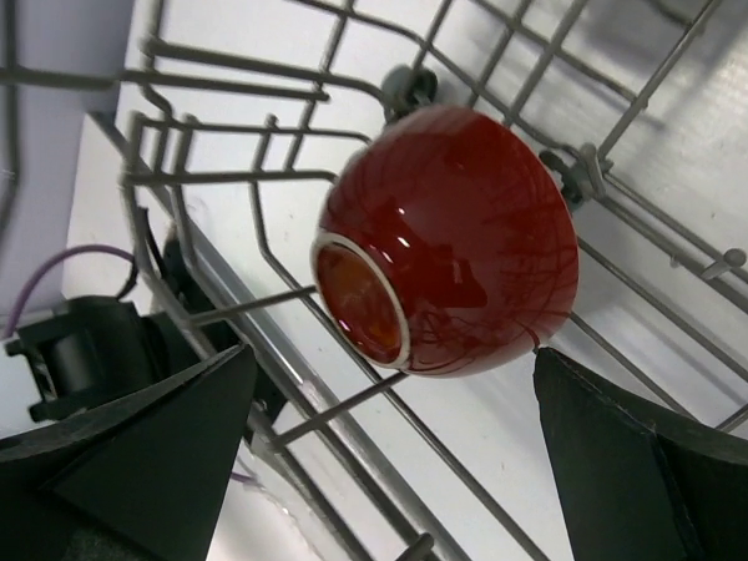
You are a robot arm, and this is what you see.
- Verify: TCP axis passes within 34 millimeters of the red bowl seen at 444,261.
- Yes.
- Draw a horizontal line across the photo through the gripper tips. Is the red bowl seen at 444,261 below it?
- No.
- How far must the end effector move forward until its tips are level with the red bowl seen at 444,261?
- 3.1 centimeters.
